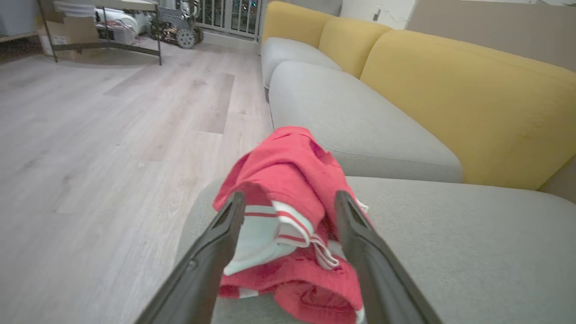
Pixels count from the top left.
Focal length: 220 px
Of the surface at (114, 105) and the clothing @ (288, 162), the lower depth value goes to the clothing @ (288, 162).
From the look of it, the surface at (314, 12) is 2.54 metres from the camera.
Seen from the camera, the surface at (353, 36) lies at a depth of 1.76 metres.
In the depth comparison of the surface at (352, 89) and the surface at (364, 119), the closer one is the surface at (364, 119).
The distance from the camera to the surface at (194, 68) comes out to 2.17 metres.
